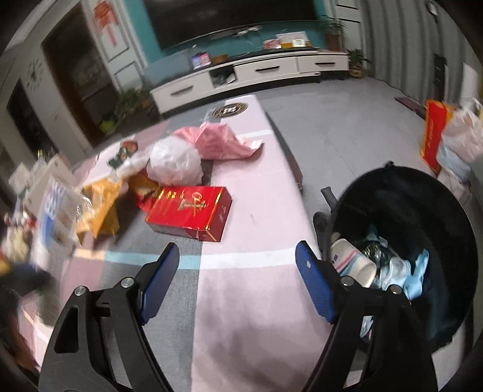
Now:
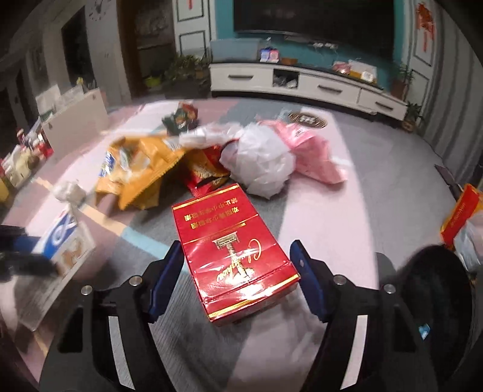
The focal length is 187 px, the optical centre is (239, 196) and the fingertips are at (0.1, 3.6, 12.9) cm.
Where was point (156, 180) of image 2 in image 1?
[110, 209]
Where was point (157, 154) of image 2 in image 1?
[105, 190]
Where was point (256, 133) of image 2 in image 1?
[161, 146]
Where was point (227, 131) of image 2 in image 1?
[148, 153]
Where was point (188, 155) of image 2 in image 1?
[131, 182]
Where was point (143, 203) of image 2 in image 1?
[112, 229]
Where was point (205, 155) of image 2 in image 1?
[144, 176]
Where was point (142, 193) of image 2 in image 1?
[103, 223]
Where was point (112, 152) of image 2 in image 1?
[80, 201]
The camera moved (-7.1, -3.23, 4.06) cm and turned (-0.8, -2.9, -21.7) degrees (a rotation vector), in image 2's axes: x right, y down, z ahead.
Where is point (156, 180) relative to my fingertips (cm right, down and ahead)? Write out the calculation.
In image 1: (110, 209)
Lens distortion: too large to triangulate
Estimated depth ≈ 17.4 cm
Right of the camera ≈ -8.3 cm
Down from the camera ≈ -1.6 cm
Offset = (right, down, depth) - fingertips = (-8.3, -1.6, 17.4) - (0.1, 3.6, 12.9) = (-8.4, -5.2, 4.5) cm
Between the fingers? no
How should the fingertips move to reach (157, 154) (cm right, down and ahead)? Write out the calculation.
In image 1: (105, 190)
Lens distortion: too large to triangulate
Estimated depth ≈ 16.7 cm
Right of the camera ≈ -8.0 cm
Down from the camera ≈ -4.1 cm
Offset = (right, down, depth) - fingertips = (-8.0, -4.1, 16.7) - (0.1, 3.6, 12.9) = (-8.1, -7.7, 3.8) cm
Between the fingers? no
